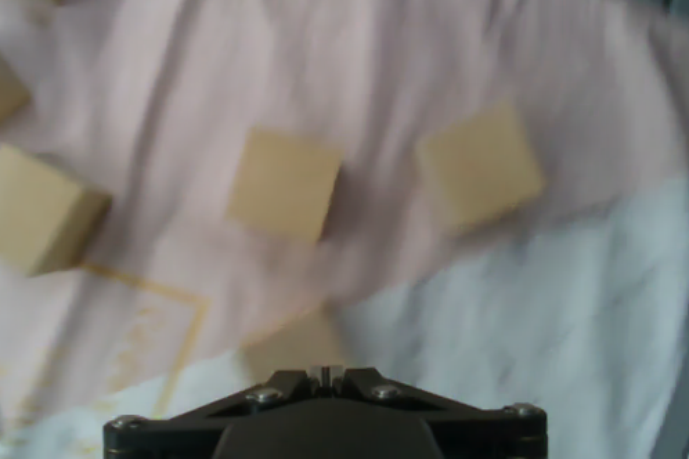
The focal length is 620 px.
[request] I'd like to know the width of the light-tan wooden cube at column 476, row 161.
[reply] about 2.6 in
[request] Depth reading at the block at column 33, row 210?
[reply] about 14.4 in
